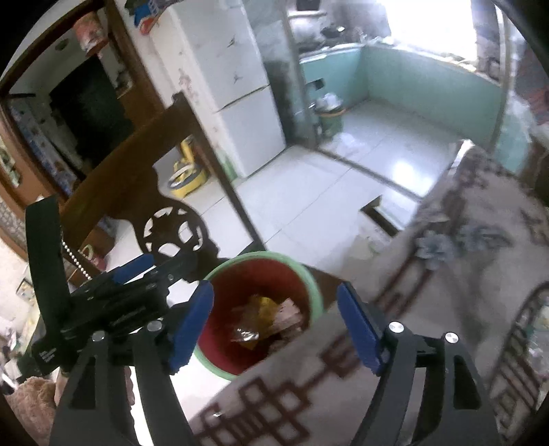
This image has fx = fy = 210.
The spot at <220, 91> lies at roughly 1.081 m from the camera.
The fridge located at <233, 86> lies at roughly 1.118 m from the camera.
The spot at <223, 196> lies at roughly 1.586 m from the camera.
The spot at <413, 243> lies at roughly 0.253 m from the camera.
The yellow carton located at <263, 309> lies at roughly 0.456 m from the camera.
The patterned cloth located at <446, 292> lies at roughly 0.200 m from the camera.
